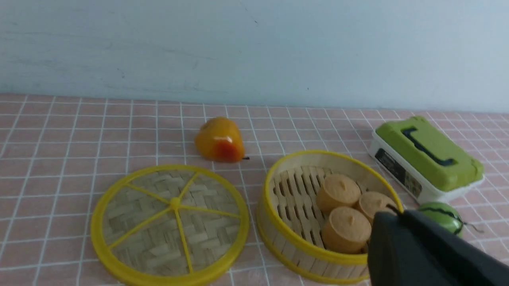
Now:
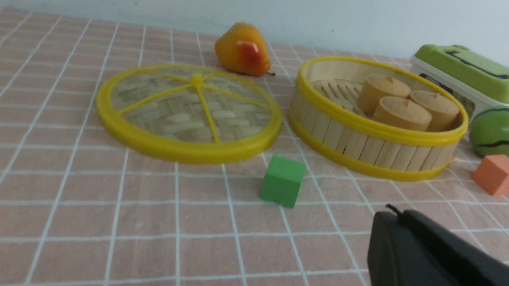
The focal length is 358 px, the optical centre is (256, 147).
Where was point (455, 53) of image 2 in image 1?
[412, 131]
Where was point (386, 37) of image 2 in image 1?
[357, 91]
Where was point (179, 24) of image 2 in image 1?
[163, 94]
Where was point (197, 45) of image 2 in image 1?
[180, 123]
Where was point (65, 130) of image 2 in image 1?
[66, 267]
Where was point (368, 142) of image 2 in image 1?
[316, 263]
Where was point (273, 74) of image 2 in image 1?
[248, 158]
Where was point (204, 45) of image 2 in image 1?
[187, 122]
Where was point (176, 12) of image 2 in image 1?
[159, 85]
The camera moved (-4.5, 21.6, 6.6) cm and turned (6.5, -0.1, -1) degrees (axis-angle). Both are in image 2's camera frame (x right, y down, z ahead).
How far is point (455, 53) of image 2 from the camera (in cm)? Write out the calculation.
Same point in image 1: (412, 131)
Lens distortion: small
Without the rotation = (412, 131) rotated by (-6.5, 0.1, 1) degrees = (413, 174)
Disparity in y = 174 - 53 = 121 px
Pixels from centre = 174 - 147 = 27 px
Depth = (focal length · move down - pixels from centre · move ahead) / disparity = (358 · 21.6 - 27 · 6.6) / 121 = (7732.8 - 178.2) / 121 = 7554.6 / 121 = 62.4 cm
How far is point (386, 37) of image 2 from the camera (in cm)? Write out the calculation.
Same point in image 1: (357, 91)
Lens distortion: small
Without the rotation = (357, 91) rotated by (-6.5, 0.1, 1) degrees = (357, 134)
Disparity in y = 134 - 37 = 97 px
Pixels from centre = 134 - 147 = -13 px
Depth = (focal length · move down - pixels from centre · move ahead) / disparity = (358 · 21.6 - (-13) · 6.6) / 97 = (7732.8 - (-85.8)) / 97 = 7818.6 / 97 = 80.6 cm
